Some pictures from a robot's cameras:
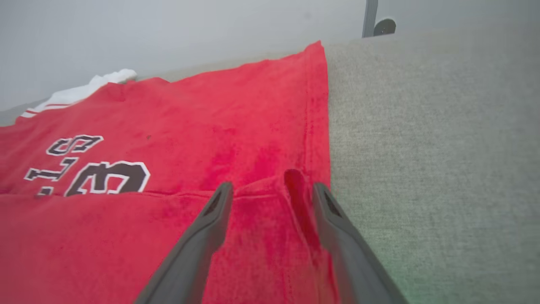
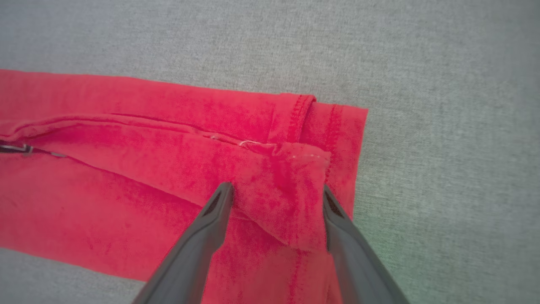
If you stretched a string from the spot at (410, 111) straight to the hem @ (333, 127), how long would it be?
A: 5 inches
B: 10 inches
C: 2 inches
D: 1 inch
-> C: 2 inches
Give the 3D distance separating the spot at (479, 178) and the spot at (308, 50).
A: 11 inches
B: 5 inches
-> B: 5 inches
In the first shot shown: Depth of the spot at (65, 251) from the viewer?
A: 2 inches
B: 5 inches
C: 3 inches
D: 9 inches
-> B: 5 inches
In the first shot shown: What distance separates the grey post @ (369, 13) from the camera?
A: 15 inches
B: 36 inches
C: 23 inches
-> A: 15 inches
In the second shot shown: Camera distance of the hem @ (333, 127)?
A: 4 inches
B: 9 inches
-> A: 4 inches
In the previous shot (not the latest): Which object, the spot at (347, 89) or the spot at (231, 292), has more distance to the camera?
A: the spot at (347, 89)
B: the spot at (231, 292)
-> A: the spot at (347, 89)
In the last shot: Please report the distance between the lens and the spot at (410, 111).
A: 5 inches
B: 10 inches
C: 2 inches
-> A: 5 inches
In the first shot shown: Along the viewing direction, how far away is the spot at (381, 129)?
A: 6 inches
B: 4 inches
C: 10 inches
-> A: 6 inches
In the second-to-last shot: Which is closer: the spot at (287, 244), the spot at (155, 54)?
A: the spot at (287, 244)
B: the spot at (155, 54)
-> A: the spot at (287, 244)
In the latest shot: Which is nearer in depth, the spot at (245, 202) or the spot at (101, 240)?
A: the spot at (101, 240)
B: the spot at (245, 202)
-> B: the spot at (245, 202)
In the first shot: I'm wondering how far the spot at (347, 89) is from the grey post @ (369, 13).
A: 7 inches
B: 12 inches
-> B: 12 inches
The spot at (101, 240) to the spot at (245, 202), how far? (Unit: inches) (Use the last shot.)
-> 4 inches.
